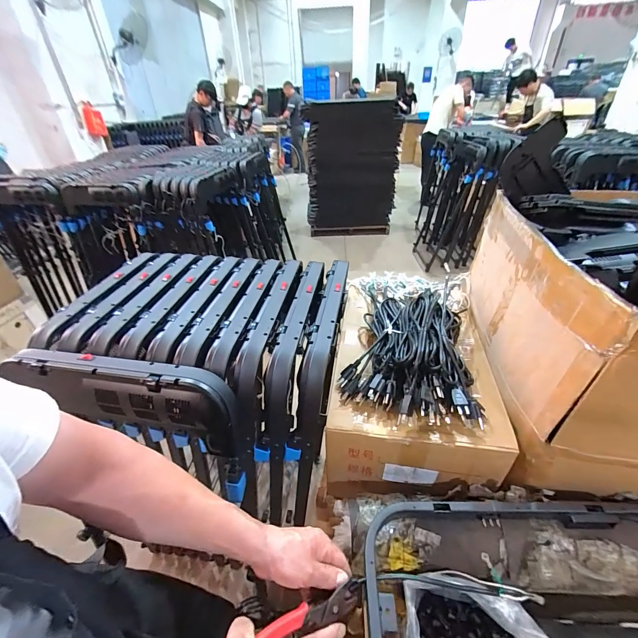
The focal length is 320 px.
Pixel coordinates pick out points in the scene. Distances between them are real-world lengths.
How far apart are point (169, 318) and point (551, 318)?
0.727 meters

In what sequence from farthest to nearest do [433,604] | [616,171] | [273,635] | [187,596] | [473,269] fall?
[616,171] → [473,269] → [187,596] → [433,604] → [273,635]

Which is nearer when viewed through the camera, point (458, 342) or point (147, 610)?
point (147, 610)

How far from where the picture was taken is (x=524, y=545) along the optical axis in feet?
1.678

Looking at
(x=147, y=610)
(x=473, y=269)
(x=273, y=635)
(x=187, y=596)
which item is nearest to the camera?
(x=273, y=635)

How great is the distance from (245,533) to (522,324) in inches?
23.09

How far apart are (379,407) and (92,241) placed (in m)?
2.212

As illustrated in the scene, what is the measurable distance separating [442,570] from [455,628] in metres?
0.112

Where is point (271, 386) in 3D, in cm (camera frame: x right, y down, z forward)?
(-9.1, 12.9, 62.0)

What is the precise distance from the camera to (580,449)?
51.9cm

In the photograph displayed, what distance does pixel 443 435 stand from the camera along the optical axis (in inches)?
23.18

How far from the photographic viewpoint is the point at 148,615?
18.72 inches

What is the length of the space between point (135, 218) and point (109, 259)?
46.5 centimetres

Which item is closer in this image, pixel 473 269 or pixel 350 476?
pixel 350 476

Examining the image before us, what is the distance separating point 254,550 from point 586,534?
1.698 feet

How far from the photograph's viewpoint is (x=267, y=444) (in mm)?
657

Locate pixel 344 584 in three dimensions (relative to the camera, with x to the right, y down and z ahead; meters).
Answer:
(0.035, 0.368, 0.447)

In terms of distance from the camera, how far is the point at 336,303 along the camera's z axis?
73.0 cm

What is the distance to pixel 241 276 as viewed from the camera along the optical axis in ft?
2.802

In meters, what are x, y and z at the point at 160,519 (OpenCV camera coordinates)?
(-0.197, 0.248, 0.399)

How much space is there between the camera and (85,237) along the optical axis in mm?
2033

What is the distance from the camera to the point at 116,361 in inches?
23.24

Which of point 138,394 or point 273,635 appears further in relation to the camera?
point 138,394
